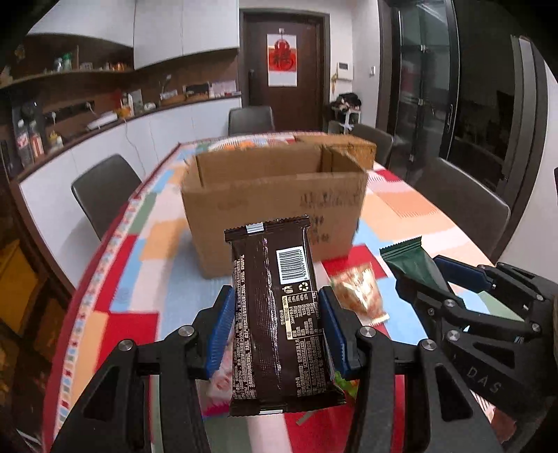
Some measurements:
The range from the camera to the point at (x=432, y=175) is 0.58m.
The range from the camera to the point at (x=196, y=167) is 0.33m.
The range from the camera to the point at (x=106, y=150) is 0.94m.
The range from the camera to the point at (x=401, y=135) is 1.54m.
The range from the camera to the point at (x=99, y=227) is 0.61m.
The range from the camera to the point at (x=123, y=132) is 1.13m.
